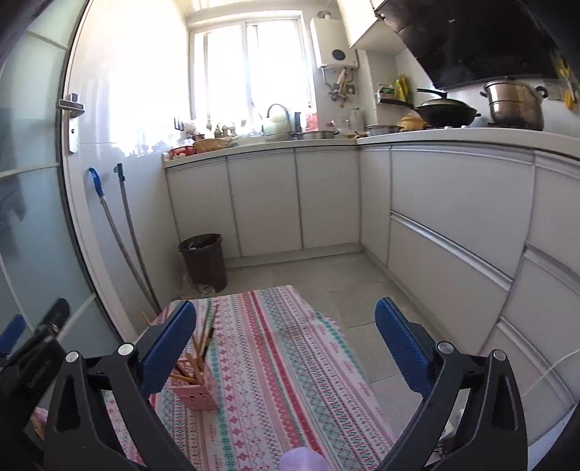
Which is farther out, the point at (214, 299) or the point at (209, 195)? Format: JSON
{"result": "point at (209, 195)"}
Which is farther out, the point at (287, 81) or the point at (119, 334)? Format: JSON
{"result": "point at (287, 81)"}
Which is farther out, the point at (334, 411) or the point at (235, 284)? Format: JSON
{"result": "point at (235, 284)"}
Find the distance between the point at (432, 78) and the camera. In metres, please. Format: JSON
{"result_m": 0.853}
